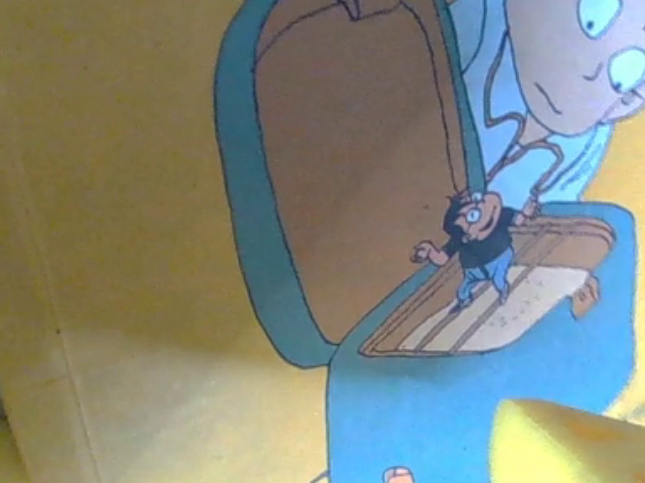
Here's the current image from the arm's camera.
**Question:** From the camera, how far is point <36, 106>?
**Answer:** 6.5 centimetres from the camera.

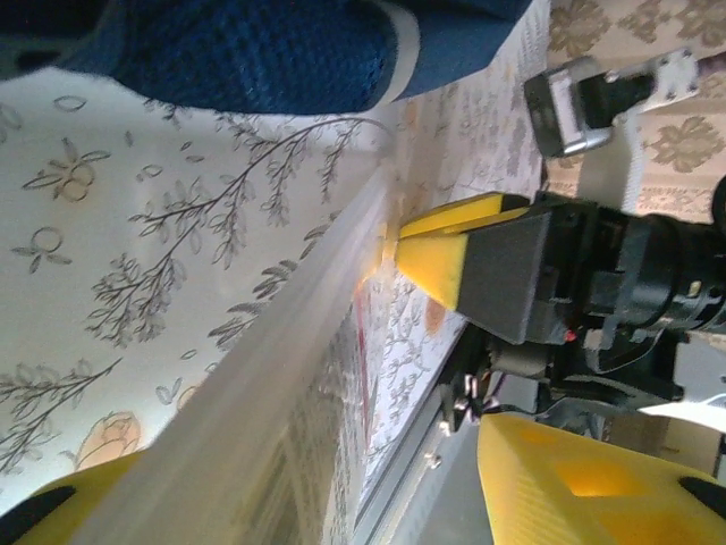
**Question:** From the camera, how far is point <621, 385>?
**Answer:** 32.9 centimetres from the camera.

